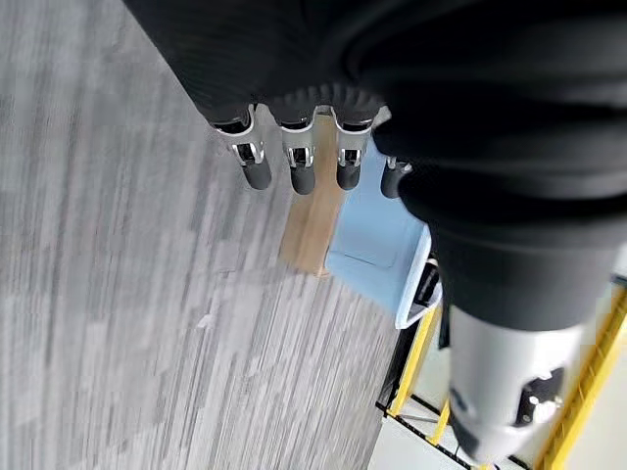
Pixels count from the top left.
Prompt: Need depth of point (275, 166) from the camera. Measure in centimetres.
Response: about 71.1 centimetres

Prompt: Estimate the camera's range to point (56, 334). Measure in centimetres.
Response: about 47.7 centimetres

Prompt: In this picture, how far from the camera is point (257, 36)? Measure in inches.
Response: about 2.7 inches

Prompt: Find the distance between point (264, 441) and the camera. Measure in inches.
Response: about 42.5 inches

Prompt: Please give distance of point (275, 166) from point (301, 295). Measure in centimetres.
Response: about 43.7 centimetres

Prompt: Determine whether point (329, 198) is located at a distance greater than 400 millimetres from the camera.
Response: yes

